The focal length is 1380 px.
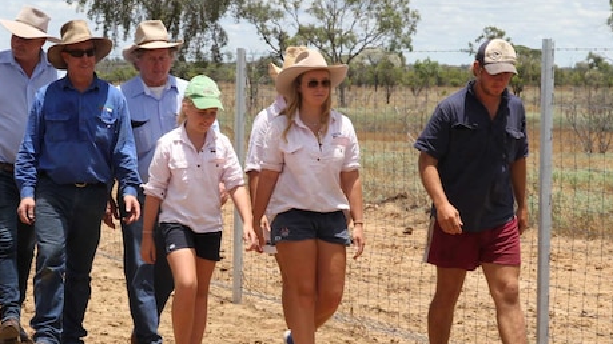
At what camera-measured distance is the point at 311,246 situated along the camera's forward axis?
726 cm

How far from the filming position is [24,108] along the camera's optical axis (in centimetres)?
823

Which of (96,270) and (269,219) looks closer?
(269,219)

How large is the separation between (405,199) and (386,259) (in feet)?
11.4

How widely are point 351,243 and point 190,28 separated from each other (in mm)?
42056

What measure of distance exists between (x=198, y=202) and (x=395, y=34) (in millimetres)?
37512

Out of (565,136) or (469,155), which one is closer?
(469,155)

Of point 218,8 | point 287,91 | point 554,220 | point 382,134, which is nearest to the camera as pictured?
point 287,91

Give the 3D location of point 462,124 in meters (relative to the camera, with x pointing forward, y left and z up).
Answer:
(7.29, -0.82, 0.25)

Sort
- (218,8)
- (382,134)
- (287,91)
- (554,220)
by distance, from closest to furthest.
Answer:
(287,91) → (382,134) → (554,220) → (218,8)

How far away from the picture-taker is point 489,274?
24.6ft

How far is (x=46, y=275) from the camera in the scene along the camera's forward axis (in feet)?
25.0

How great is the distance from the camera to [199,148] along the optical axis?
24.1ft

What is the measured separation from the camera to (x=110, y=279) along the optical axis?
37.5 ft

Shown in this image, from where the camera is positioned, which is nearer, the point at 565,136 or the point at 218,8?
the point at 565,136

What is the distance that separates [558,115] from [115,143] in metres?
4.27

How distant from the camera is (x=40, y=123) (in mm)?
7675

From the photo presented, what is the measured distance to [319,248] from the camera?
7309mm

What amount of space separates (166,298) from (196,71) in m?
3.53

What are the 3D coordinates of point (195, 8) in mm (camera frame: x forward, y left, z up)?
(49273, 3974, 5879)

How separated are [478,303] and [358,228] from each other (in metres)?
3.72

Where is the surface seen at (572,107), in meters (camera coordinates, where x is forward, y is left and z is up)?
(9.59, -1.81, 0.44)

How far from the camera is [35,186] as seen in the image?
7.67 meters
